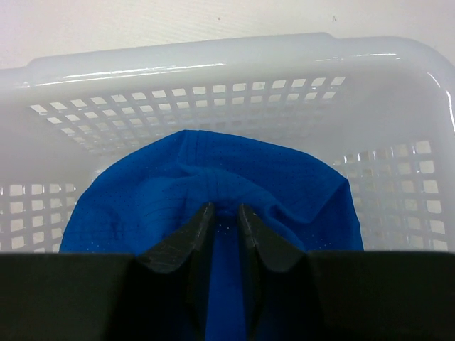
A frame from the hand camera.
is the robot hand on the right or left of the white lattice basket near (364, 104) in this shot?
left

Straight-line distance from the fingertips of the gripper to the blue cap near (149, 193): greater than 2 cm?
yes

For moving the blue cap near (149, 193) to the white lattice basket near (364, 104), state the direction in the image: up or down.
up

